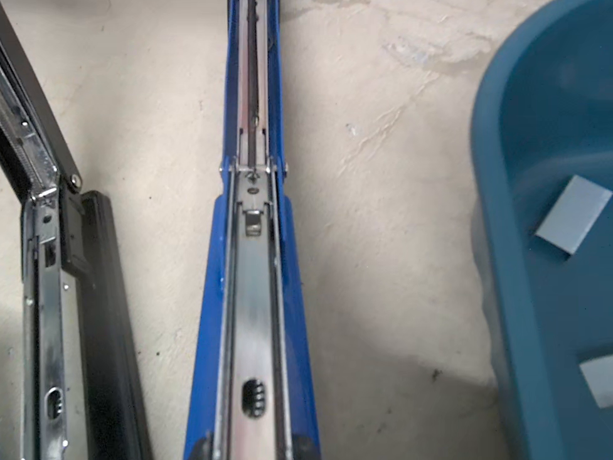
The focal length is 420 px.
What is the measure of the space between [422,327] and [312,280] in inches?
1.66

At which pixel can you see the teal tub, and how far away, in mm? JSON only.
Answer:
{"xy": [600, 69], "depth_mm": 139}

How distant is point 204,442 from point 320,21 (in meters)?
0.199

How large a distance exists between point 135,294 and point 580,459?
16.0 cm

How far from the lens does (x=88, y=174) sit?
0.666 feet

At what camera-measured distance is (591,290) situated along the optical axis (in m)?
0.150

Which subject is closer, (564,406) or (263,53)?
(564,406)

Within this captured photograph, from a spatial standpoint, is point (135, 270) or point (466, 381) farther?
point (135, 270)

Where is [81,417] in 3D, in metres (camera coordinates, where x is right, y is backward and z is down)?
(-0.074, -0.130, 0.057)

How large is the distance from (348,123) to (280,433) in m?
0.139

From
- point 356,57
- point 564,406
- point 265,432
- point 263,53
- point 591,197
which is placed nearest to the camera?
point 265,432

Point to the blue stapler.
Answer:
(251, 278)

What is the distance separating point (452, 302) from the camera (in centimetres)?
15.8

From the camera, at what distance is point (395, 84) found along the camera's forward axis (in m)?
0.200

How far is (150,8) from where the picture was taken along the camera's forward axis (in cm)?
24.9

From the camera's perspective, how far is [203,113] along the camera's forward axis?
20.8 cm

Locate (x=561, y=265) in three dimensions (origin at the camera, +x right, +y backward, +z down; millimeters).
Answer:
(83, -155, 11)

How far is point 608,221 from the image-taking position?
0.158 meters

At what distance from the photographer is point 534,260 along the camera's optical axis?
15.6cm
